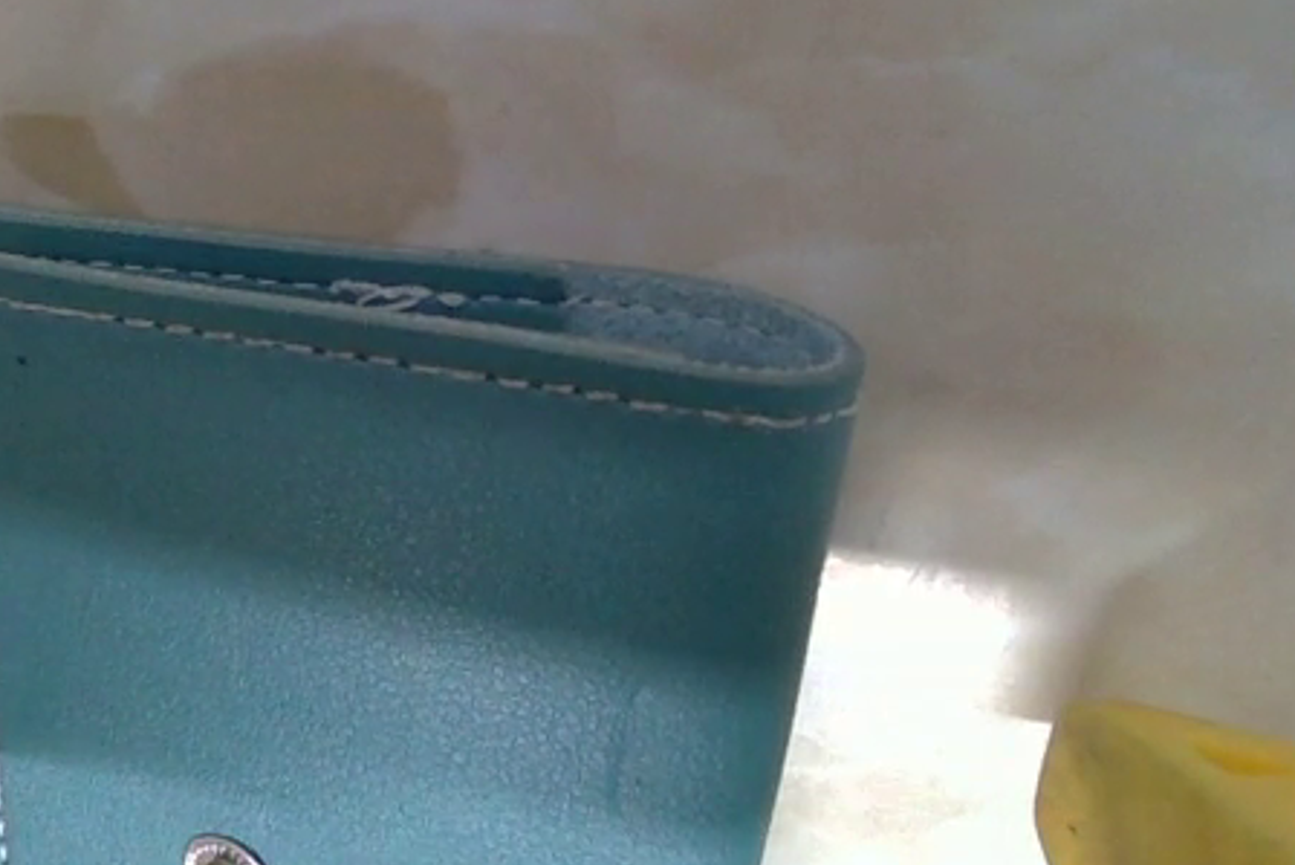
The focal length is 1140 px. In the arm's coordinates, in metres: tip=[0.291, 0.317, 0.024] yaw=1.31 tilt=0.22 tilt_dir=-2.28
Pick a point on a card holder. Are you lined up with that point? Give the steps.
Card holder: pixel (377, 580)
Spot straight below the gripper: (490, 760)
Gap right in the picture: about -0.007 m
Gap up in the picture: about 0.020 m
Picture right, in the arm's axes = (cos(yaw), sin(yaw)) = (cos(1.31), sin(1.31)) = (0.258, 0.966)
Picture up, in the arm's axes = (-sin(yaw), cos(yaw)) = (-0.966, 0.258)
Move = gap right * picture right + gap up * picture up = -0.007 * (0.258, 0.966) + 0.020 * (-0.966, 0.258) = (-0.021, -0.002) m
Target = tip + move = (0.291, 0.317) + (-0.021, -0.002) = (0.270, 0.315) m
Length of the move = sqrt((-0.021)^2 + (-0.002)^2) = 0.021 m
Lined up (within 0.02 m)? 0.021 >= 0.02, so no
